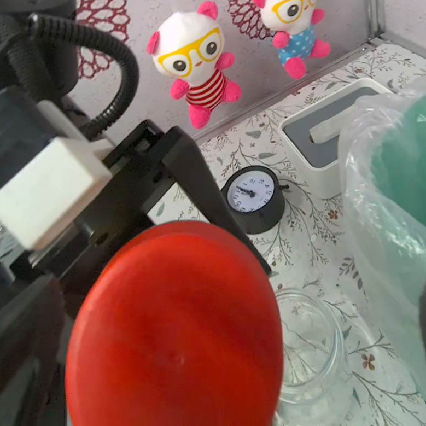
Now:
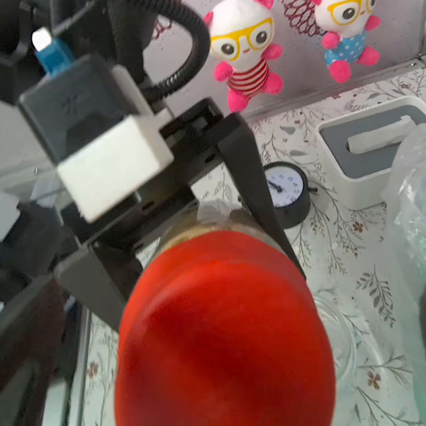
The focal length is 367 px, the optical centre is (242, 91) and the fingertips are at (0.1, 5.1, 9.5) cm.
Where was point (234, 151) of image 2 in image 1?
[179, 164]
